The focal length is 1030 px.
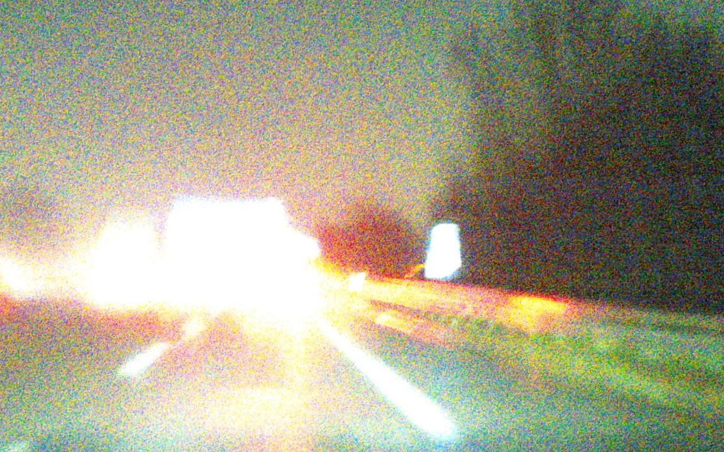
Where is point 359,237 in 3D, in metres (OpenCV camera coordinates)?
(-0.11, 0.43, 39.51)

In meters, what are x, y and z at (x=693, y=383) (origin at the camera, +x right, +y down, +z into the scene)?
(3.99, 1.82, 12.72)

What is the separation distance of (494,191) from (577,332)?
2161cm

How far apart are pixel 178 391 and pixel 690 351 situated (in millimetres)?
6872

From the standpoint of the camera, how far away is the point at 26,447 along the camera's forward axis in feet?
28.3

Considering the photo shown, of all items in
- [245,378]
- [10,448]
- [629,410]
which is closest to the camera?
[10,448]

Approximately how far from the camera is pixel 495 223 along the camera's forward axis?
129ft

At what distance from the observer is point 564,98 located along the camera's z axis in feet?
86.2

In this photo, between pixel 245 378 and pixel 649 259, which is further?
pixel 649 259

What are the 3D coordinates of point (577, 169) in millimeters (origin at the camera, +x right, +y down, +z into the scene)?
(6133, -1517, 30129)

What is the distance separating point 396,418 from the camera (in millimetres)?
10735

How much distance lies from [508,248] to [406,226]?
12.7 ft

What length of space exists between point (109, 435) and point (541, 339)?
12.3 meters

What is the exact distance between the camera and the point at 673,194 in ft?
79.9

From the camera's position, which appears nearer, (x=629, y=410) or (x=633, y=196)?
(x=629, y=410)

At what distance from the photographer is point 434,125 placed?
39.3 meters

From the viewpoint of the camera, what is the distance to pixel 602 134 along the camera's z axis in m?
25.9

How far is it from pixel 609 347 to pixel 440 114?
22.3 m

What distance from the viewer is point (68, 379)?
1388 centimetres

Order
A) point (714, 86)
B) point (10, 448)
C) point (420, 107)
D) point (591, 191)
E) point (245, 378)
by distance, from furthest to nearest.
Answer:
point (420, 107) → point (591, 191) → point (714, 86) → point (245, 378) → point (10, 448)

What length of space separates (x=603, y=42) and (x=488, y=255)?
546 inches

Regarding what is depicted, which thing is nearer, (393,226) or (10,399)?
(10,399)

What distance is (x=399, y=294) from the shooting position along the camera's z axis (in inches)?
1553
